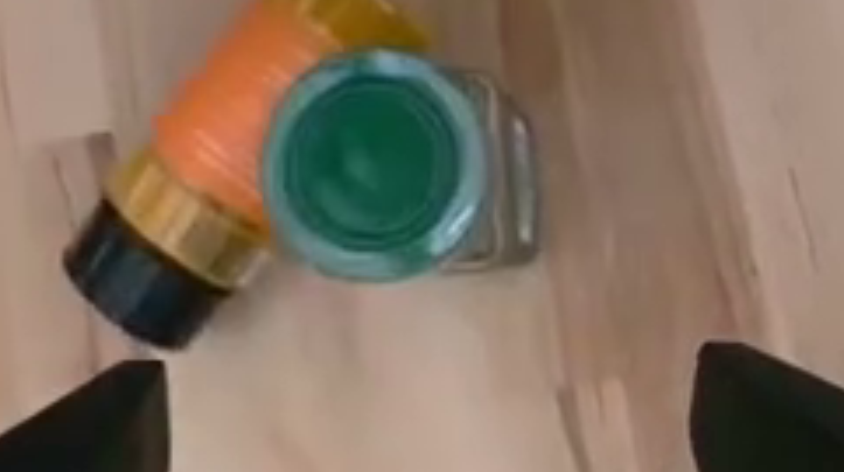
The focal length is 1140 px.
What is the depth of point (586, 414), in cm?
30.4
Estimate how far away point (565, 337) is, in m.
0.307
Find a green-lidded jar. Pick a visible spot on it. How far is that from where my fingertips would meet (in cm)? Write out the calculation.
Where the fingertips would meet: at (433, 417), depth ~ 11.0 cm
Green-lidded jar: at (400, 134), depth ~ 21.3 cm
Ahead = object depth - fingertip depth = 21.3 - 11.0 = 10.3 cm
Right of the fingertips ~ 0.4 cm
Down from the fingertips ~ -3.5 cm
Distance = sqrt(ahead**2 + right**2 + down**2) = sqrt(10.3**2 + 0.4**2 + (-3.5)**2) = 10.9 cm
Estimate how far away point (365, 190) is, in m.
0.214
